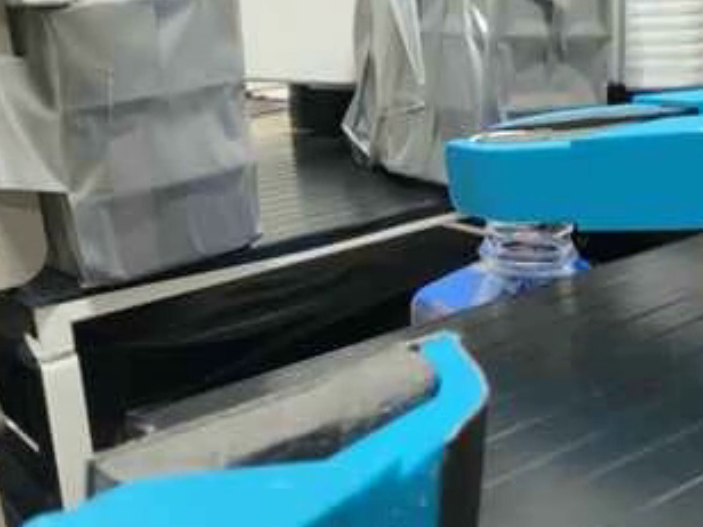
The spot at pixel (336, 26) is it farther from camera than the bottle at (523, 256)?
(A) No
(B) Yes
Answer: (B) Yes
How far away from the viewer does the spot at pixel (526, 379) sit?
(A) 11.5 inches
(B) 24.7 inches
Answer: (A) 11.5 inches
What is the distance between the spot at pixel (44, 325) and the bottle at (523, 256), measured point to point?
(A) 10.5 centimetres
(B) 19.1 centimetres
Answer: (B) 19.1 centimetres
